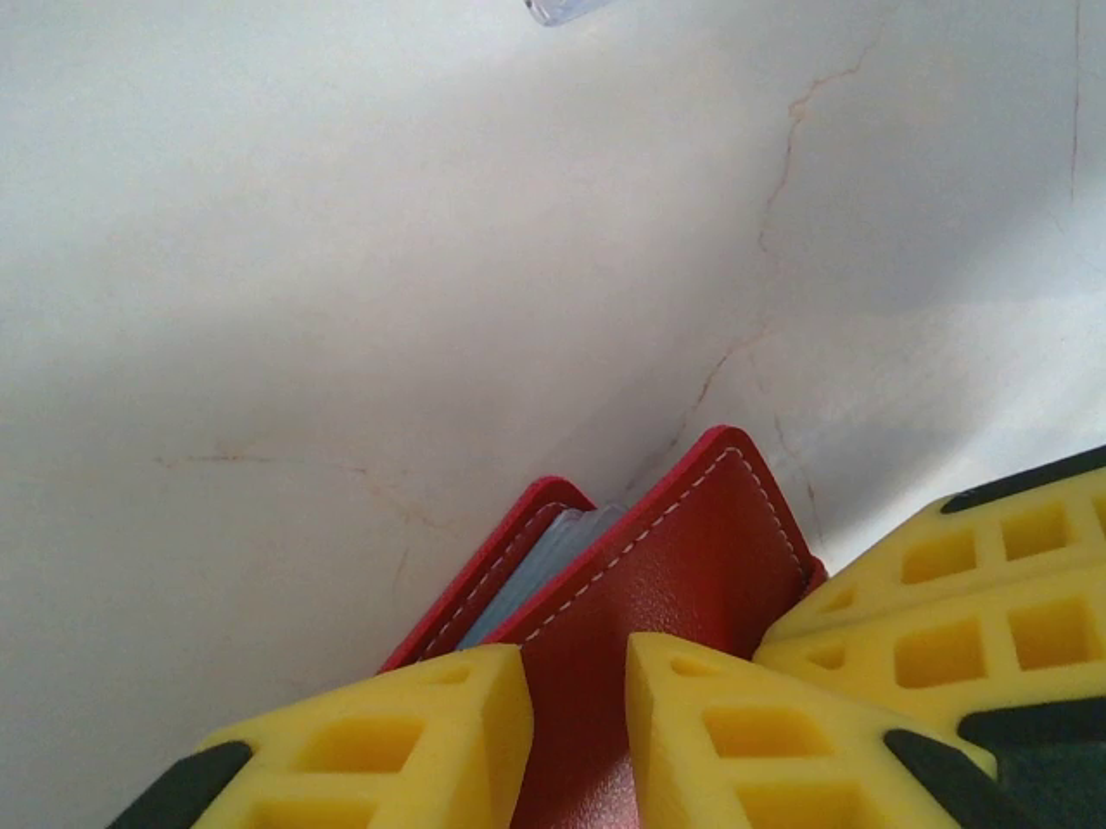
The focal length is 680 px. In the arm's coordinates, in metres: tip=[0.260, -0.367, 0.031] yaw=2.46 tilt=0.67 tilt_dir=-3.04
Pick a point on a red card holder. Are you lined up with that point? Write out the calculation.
Red card holder: at (709, 560)
Where the gripper would land if lowered straight down: (565, 666)
Offset right in the picture: about 0.023 m
Offset up in the picture: about 0.012 m
Picture right, in the arm's axes = (cos(yaw), sin(yaw)) = (cos(2.46), sin(2.46)) = (-0.777, 0.630)
Picture up, in the arm's axes = (-sin(yaw), cos(yaw)) = (-0.630, -0.777)
Move = offset right * picture right + offset up * picture up = 0.023 * (-0.777, 0.630) + 0.012 * (-0.630, -0.777) = (-0.025, 0.005) m
New position = tip + move = (0.260, -0.367) + (-0.025, 0.005) = (0.235, -0.362) m
Length of the move = sqrt((-0.025)^2 + 0.005^2) = 0.025 m
Lined up (within 0.02 m)? 0.025 >= 0.02, so no
